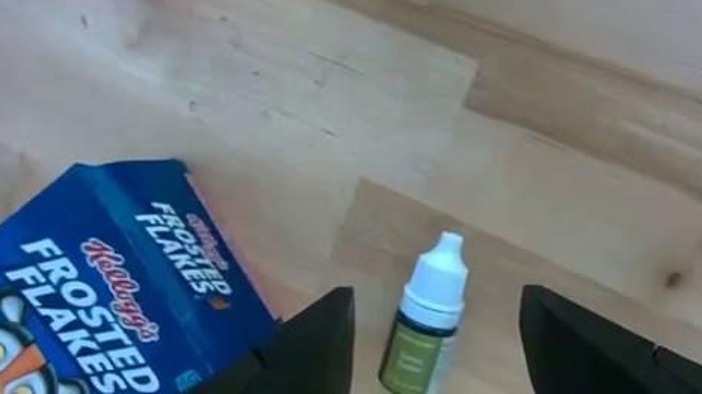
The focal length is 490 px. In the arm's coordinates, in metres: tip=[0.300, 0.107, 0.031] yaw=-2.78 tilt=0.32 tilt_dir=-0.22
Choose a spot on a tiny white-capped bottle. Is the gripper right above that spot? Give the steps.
Tiny white-capped bottle: pixel (415, 361)
Spot straight below the gripper: (469, 274)
Gap right in the image ≈ -0.012 m
Gap up in the image ≈ -0.024 m
Image right, in the arm's axes = (cos(yaw), sin(yaw)) = (cos(-2.78), sin(-2.78)) = (-0.935, -0.354)
Image up, in the arm's axes = (-sin(yaw), cos(yaw)) = (0.354, -0.935)
Move = gap right × image right + gap up × image up = -0.012 × (-0.935, -0.354) + (-0.024) × (0.354, -0.935) = (0.003, 0.027) m
New position = tip + move = (0.300, 0.107) + (0.003, 0.027) = (0.303, 0.134) m
Length of the move = √(0.003² + 0.027²) = 0.027 m
Lined up (within 0.02 m)? 0.027 ≥ 0.02, so no
